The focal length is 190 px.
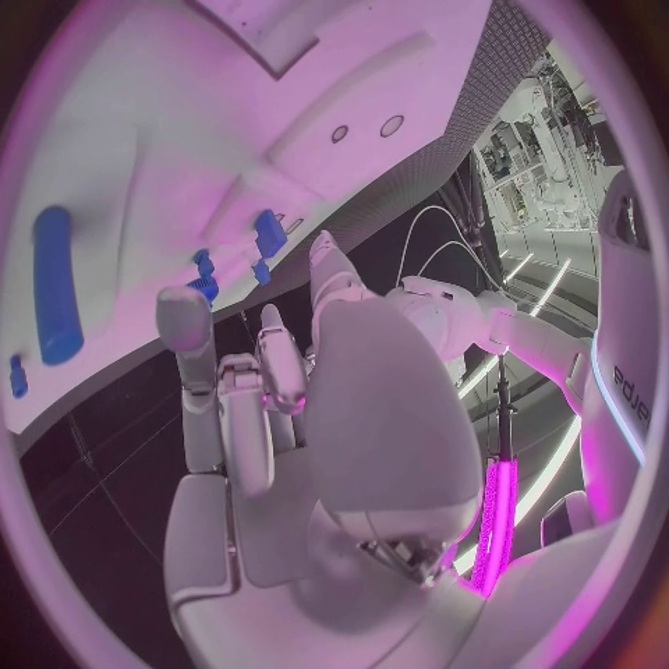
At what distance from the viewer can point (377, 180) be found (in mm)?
216

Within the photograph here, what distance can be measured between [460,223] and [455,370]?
84.1 cm

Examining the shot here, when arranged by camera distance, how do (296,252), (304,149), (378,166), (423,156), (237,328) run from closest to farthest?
(304,149) < (378,166) < (423,156) < (296,252) < (237,328)

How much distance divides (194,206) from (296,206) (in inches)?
3.72

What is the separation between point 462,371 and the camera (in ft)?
3.60

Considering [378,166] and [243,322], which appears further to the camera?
[243,322]

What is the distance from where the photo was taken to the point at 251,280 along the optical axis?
0.30m

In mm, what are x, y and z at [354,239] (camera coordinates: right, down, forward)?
(77, -223, 522)

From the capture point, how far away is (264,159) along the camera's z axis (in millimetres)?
91

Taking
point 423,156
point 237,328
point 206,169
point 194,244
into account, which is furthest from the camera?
point 237,328

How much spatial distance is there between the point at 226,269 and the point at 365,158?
17.5 cm

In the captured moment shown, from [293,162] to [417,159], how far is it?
8.64 inches

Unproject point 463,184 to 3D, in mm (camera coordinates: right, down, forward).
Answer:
(506, -448, 511)

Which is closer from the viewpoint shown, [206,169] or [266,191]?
[206,169]

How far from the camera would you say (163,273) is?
0.11 meters

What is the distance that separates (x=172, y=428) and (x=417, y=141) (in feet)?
3.09

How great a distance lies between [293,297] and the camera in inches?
42.00

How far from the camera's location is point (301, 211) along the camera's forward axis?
0.569 feet

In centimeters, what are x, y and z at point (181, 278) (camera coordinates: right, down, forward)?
(-13.3, -4.1, 13.8)

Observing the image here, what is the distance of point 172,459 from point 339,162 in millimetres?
883

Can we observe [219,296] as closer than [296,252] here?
Yes

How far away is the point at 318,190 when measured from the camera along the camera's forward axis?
15.0cm

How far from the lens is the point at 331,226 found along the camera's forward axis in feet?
0.99
